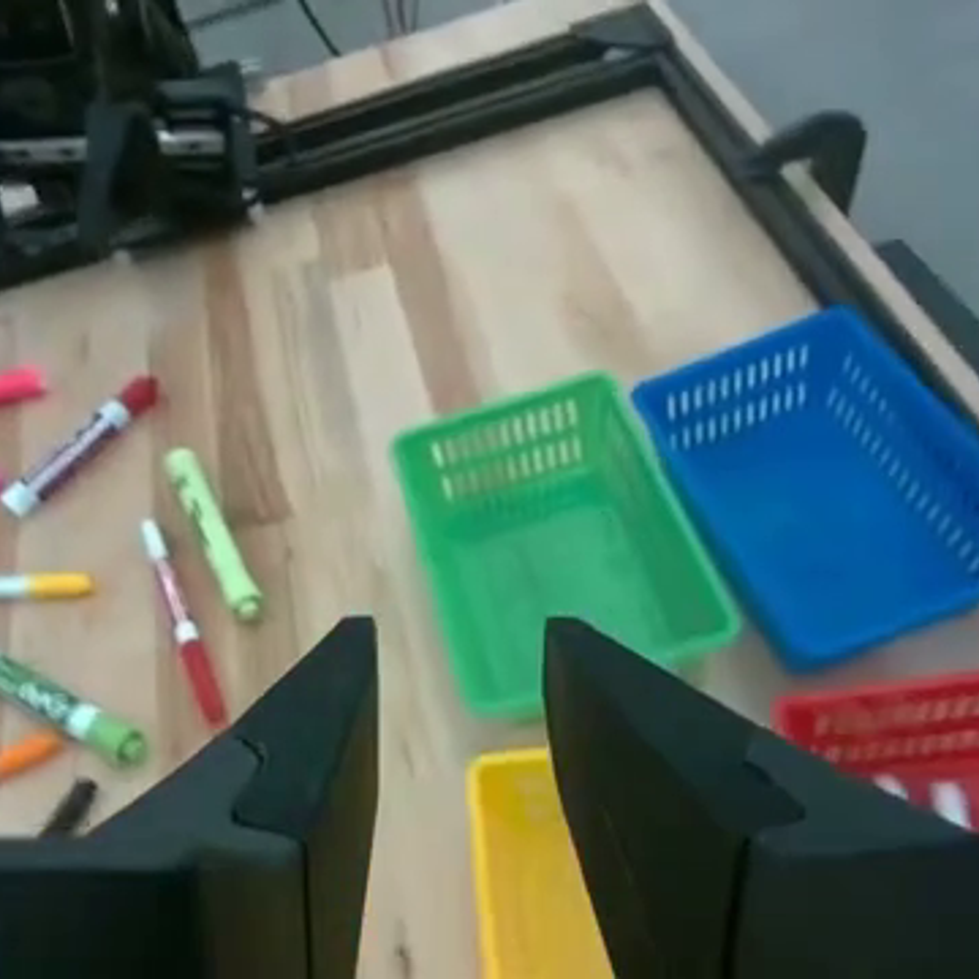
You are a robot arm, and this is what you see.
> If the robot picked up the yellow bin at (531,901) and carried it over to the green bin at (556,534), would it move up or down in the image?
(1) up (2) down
1
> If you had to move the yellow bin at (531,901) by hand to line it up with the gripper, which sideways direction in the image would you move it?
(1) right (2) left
2
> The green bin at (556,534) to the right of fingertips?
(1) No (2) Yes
2
